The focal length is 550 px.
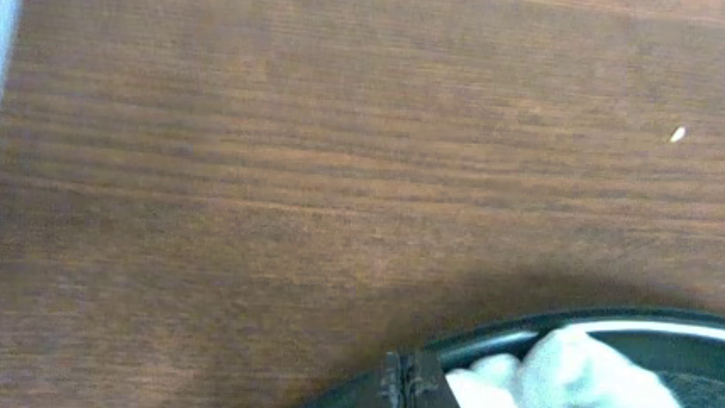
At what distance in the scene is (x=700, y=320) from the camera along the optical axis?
158mm

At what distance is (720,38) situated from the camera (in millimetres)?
236

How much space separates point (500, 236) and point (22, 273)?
15.2cm

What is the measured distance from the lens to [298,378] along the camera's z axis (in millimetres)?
169

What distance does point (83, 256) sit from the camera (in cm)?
17.9

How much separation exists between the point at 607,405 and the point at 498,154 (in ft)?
0.317

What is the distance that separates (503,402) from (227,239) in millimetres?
99

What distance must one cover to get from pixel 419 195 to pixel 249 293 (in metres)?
0.066

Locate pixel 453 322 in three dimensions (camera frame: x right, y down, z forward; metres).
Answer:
(0.030, 0.038, 0.178)

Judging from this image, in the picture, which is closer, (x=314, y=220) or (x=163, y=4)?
(x=314, y=220)

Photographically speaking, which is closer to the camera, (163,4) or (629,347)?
(629,347)

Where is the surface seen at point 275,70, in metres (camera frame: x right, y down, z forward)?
(-0.033, -0.051, 0.212)

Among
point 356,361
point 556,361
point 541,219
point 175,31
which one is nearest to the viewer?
point 556,361

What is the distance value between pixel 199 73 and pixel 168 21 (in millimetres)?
28

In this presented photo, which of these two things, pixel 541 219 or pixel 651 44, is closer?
pixel 541 219

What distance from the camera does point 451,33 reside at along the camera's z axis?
8.86 inches

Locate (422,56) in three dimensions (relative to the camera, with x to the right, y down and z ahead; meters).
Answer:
(0.024, -0.059, 0.219)

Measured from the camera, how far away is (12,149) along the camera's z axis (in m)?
0.192

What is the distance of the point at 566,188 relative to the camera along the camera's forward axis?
7.87 inches

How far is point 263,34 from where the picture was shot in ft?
0.716

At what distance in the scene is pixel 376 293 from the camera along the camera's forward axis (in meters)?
0.180

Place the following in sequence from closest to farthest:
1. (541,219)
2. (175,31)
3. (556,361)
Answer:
(556,361) → (541,219) → (175,31)

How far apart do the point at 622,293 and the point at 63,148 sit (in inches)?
7.78
